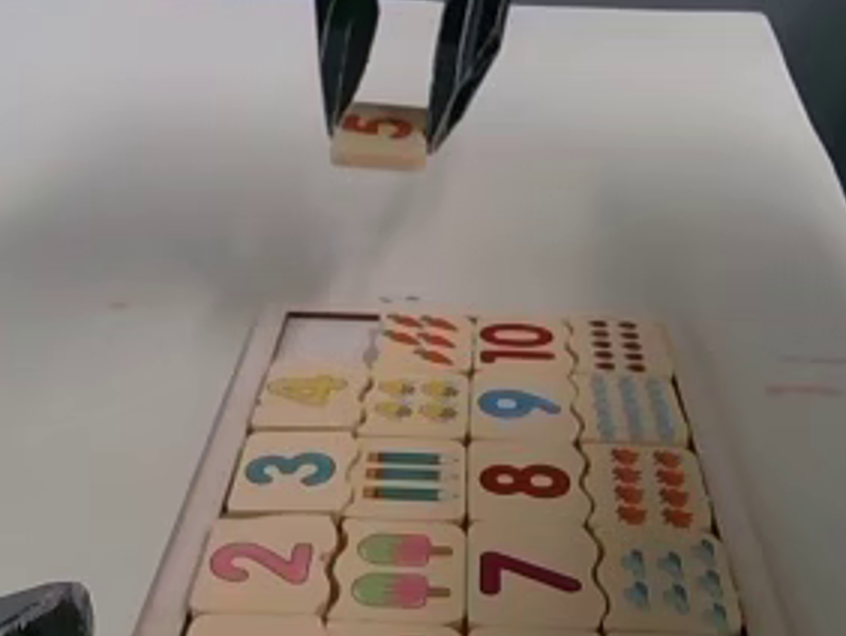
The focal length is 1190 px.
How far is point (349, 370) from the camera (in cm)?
32.7
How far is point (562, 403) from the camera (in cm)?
31.3
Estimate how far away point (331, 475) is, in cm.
28.3
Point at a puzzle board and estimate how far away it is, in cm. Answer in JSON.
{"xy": [460, 592], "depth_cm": 24.6}
